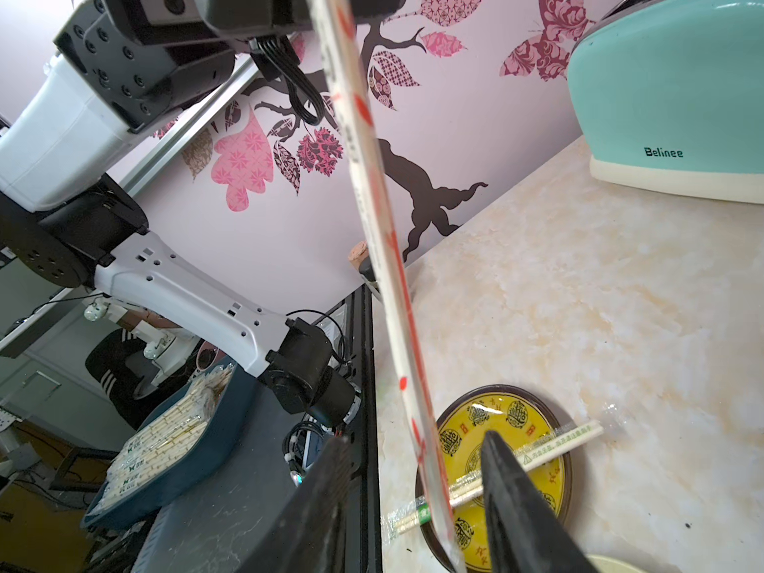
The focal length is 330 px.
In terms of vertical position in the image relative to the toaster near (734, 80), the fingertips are further down.
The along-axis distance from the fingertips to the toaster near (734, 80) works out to 245 mm.
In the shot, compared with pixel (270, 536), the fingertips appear higher.
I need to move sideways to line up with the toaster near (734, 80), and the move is 260 mm right.
